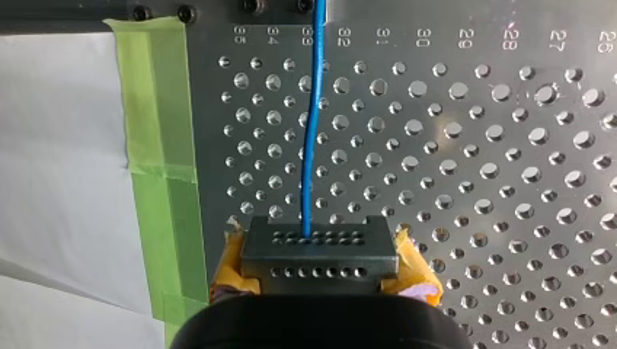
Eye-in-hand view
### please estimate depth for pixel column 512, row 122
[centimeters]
21.8 centimetres

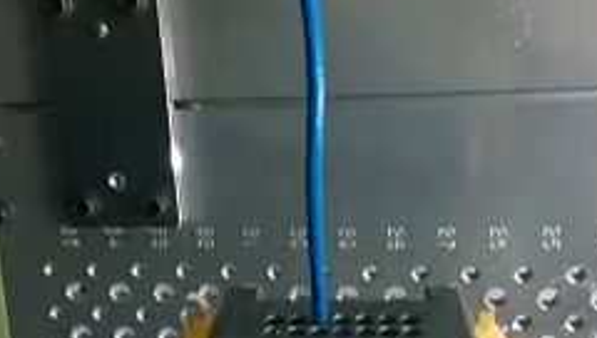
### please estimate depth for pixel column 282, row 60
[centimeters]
29.4 centimetres

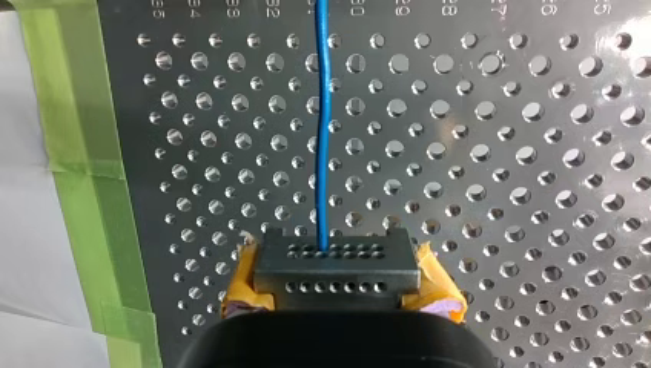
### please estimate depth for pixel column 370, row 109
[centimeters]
22.3 centimetres

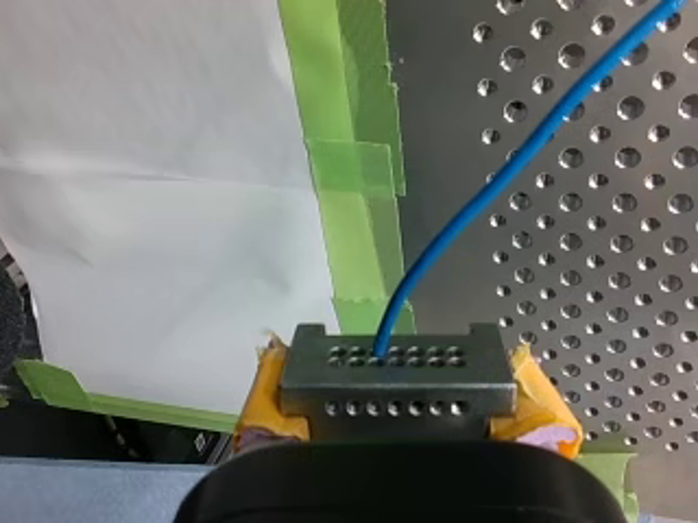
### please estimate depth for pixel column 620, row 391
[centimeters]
31.9 centimetres

